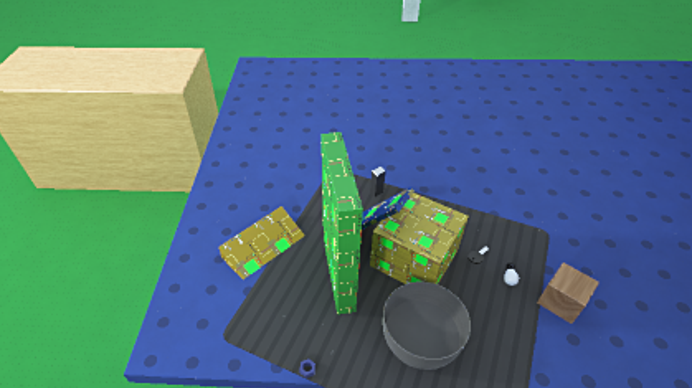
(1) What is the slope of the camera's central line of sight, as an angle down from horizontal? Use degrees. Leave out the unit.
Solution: 45
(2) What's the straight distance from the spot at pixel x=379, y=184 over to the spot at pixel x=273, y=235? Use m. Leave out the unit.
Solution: 0.213
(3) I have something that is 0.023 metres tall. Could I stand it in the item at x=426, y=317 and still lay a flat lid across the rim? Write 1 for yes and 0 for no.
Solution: 1
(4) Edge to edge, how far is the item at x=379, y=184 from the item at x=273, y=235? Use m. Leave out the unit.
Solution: 0.155
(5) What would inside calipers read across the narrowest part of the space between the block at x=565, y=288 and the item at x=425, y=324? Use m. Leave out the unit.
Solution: 0.128
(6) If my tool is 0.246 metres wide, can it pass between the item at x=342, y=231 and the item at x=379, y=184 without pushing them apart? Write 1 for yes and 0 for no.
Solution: 0
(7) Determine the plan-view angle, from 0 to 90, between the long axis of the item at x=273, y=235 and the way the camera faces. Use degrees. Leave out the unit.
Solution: 44
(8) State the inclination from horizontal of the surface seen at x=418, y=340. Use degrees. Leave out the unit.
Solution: 0
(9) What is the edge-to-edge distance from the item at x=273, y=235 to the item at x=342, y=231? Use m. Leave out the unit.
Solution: 0.034
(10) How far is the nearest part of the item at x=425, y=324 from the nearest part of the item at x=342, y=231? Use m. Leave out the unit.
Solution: 0.041
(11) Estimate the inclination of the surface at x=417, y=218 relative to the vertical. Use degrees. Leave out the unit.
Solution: 90
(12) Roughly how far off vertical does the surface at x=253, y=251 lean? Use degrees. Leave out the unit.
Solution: 64
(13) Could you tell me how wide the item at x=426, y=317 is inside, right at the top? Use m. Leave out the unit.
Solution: 0.113
